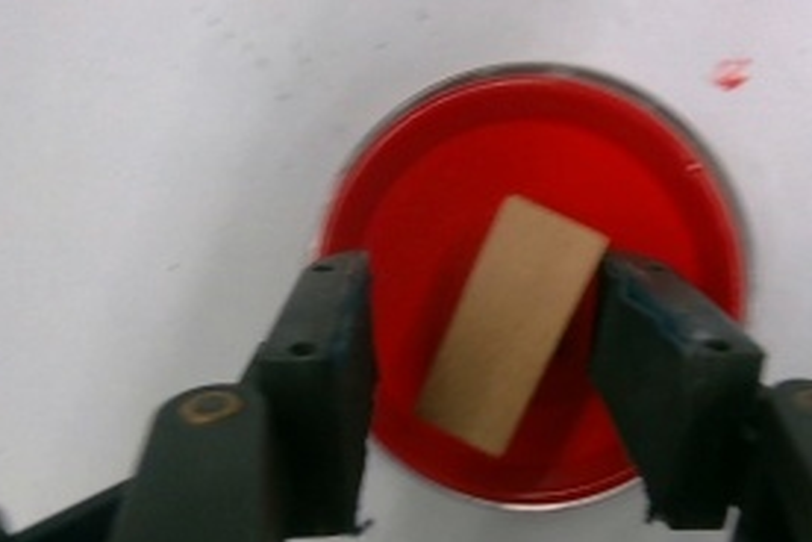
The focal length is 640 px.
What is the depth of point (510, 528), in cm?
13.6
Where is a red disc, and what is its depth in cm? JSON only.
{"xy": [548, 134], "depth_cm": 10.9}
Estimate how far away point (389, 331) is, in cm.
12.1
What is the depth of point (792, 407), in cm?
6.9
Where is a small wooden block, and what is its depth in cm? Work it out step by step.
Pixel: (539, 257)
Edges: (451, 434), (560, 215)
Span in the image = sqrt((560 - 451)^2 + (434 - 215)^2) = 245 px
Physical span: about 3.8 cm
Depth = focal length * physical span / span in the image = 640 * 3.8 / 245 = 9.9 cm
